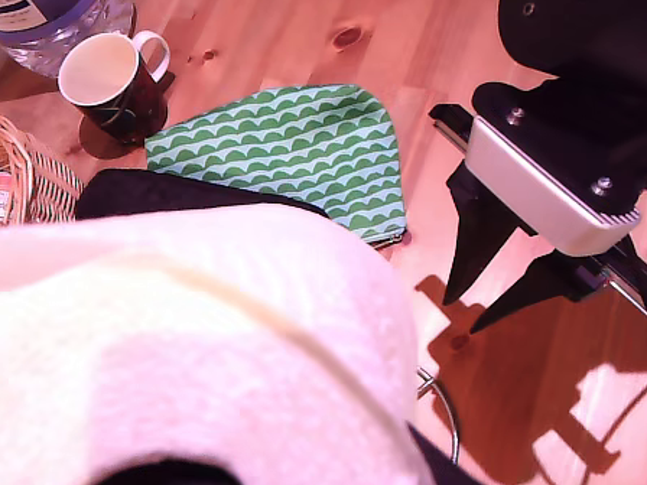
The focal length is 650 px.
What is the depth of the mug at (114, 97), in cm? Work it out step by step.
True size ≈ 9.5 cm
Edge pixels: (114, 33), (114, 136)
Apparent size = 136 − 33 = 103 px
Distance from the camera = focal length × true size / apparent size = 650 × 9.5 / 103 = 60.0 cm
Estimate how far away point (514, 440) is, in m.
0.48
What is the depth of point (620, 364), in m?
0.48
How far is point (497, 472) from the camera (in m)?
0.47
